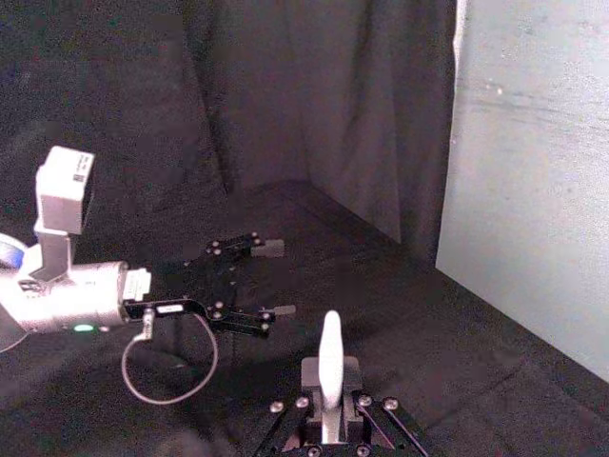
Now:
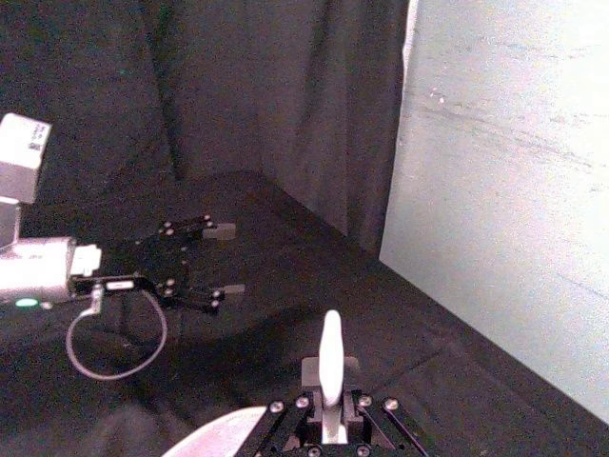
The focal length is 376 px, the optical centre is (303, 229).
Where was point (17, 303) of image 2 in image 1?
[75, 328]
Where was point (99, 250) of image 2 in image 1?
[149, 274]
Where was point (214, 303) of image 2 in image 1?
[264, 326]
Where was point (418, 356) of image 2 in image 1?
[489, 380]
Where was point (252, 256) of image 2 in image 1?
[302, 269]
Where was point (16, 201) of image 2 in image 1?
[65, 232]
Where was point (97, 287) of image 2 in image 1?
[148, 311]
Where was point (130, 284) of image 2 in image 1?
[180, 307]
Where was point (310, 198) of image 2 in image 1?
[360, 204]
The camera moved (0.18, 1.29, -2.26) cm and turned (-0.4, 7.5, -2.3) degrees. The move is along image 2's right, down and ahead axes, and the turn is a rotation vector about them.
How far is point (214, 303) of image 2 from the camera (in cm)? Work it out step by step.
In image 1: (264, 326)
Lens distortion: small
Corrected for the turn = (264, 326) rotated by (0.4, -7.5, 2.3) degrees = (209, 323)
Shift in y = 323 - 303 = 20 px
Pixels from centre = 323 - 229 = 94 px
Depth = (focal length * move down - pixels from centre * move ahead) / shift = (376 * 1.29 - 94 * (-2.26)) / 20 = (485.04 - (-212.44)) / 20 = 697.48 / 20 = 34.9 cm
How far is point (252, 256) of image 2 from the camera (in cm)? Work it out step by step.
In image 1: (302, 269)
Lens distortion: small
Corrected for the turn = (302, 269) rotated by (0.4, -7.5, 2.3) degrees = (251, 266)
Shift in y = 266 - 256 = 10 px
Pixels from centre = 266 - 229 = 37 px
Depth = (focal length * move down - pixels from centre * move ahead) / shift = (376 * 1.29 - 37 * (-2.26)) / 10 = (485.04 - (-83.62)) / 10 = 568.66 / 10 = 56.9 cm
